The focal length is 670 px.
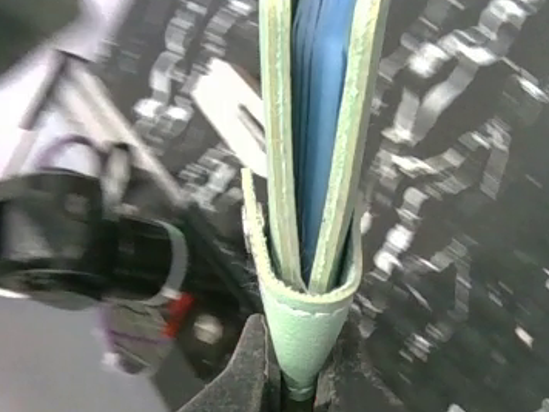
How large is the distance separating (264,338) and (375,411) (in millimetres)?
34

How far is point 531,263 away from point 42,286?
0.295 metres

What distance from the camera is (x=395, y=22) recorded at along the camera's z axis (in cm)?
43.2

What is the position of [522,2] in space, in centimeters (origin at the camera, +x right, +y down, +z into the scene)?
(13.9, -11.4, 37.1)

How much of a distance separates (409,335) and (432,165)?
0.100 m

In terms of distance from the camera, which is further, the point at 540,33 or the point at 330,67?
the point at 540,33

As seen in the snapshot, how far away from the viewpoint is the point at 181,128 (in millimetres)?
566

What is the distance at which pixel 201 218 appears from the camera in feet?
1.730

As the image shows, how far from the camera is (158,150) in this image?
58.4 centimetres

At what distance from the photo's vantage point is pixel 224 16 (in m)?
0.558

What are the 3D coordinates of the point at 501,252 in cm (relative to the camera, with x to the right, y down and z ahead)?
(12.1, 2.4, 34.6)

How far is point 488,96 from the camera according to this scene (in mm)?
373

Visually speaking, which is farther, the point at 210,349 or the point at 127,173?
the point at 127,173

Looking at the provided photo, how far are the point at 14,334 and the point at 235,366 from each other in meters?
0.648

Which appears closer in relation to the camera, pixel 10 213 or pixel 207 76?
pixel 10 213

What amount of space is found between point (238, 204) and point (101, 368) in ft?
0.659

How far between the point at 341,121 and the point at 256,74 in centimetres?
44.1

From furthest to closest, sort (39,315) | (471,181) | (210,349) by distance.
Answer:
(39,315), (210,349), (471,181)

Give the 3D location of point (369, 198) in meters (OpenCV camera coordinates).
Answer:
(0.060, -0.005, 0.416)

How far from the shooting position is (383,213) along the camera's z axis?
0.406 metres

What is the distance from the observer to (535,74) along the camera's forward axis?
35.5cm

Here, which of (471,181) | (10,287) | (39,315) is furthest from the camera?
(39,315)

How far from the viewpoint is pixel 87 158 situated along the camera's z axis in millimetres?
655
